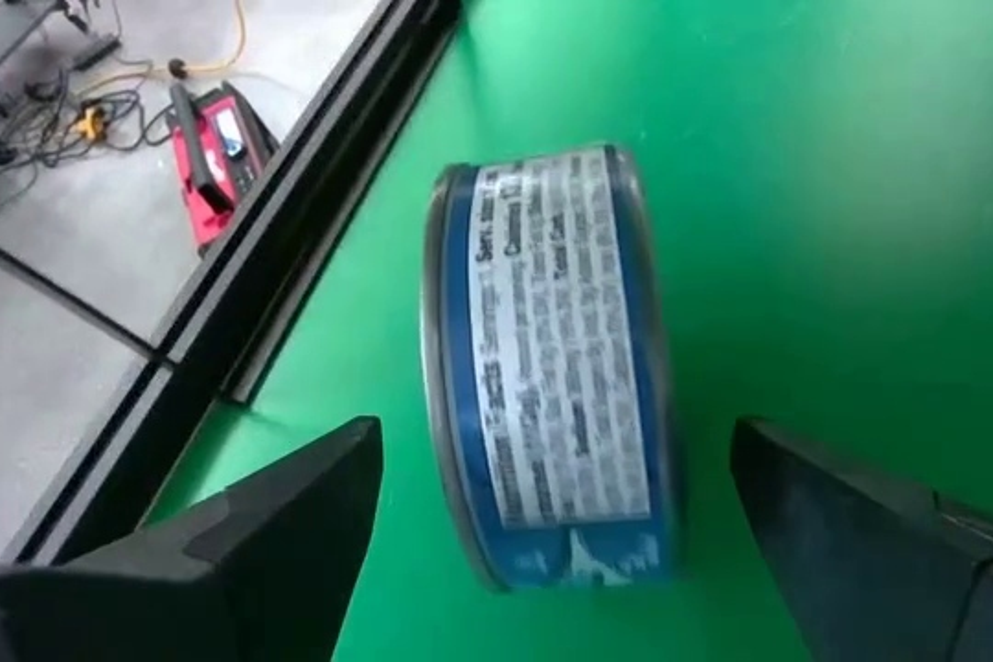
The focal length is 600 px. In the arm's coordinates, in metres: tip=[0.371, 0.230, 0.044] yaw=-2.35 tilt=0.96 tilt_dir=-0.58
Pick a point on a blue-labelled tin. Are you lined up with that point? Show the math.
Blue-labelled tin: pixel (545, 361)
Spot straight below the gripper: (560, 440)
Error right in the picture ≈ 0.003 m
Error up in the picture ≈ 0.003 m
Picture right, in the arm's axes = (cos(yaw), sin(yaw)) = (cos(-2.35), sin(-2.35)) = (-0.703, -0.711)
Picture up, in the arm's axes = (-sin(yaw), cos(yaw)) = (0.711, -0.703)
Move = error right × picture right + error up × picture up = 0.003 × (-0.703, -0.711) + 0.003 × (0.711, -0.703) = (0.000, -0.004) m
Target = tip + move = (0.371, 0.230) + (0.000, -0.004) = (0.371, 0.226) m
Distance to move = √(0.000² + (-0.004)²) = 0.004 m
Lined up (within 0.02 m)? 0.004 < 0.02, so yes
